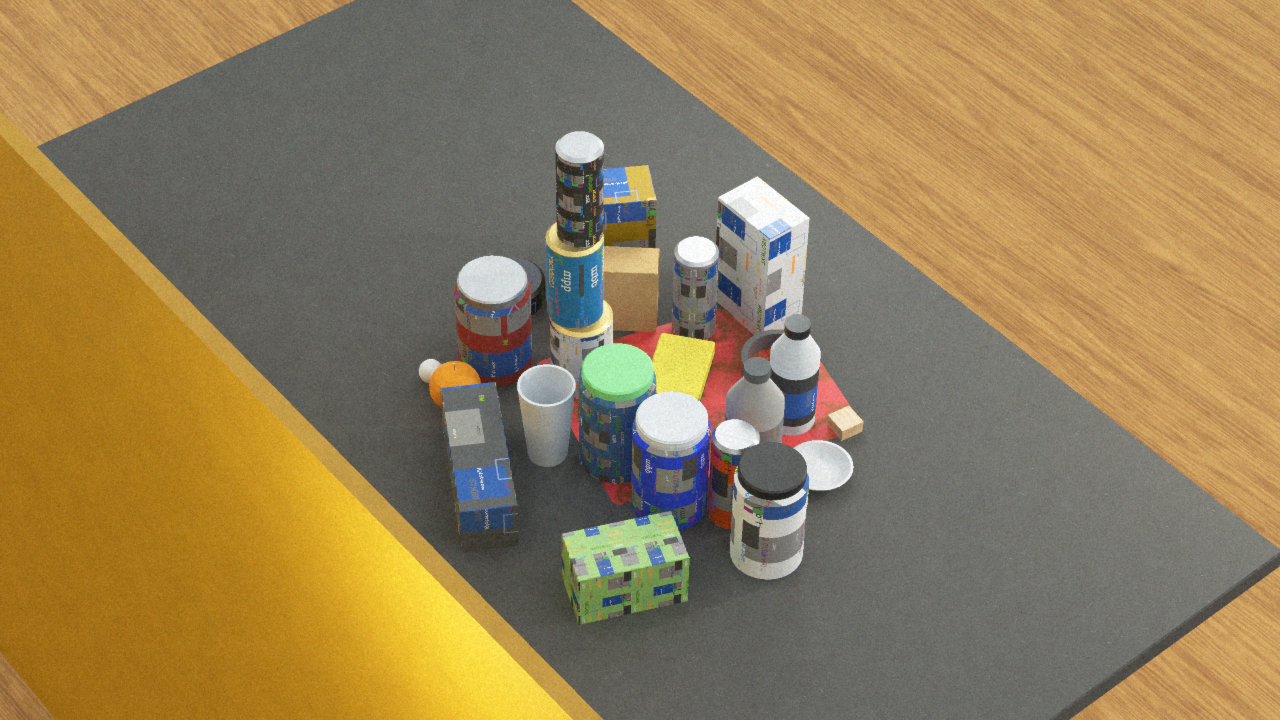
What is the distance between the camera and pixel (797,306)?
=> 3.08 m
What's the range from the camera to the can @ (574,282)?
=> 2.87 m
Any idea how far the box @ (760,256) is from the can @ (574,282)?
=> 0.25 m
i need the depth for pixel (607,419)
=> 2.83 m
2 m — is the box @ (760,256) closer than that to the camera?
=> no
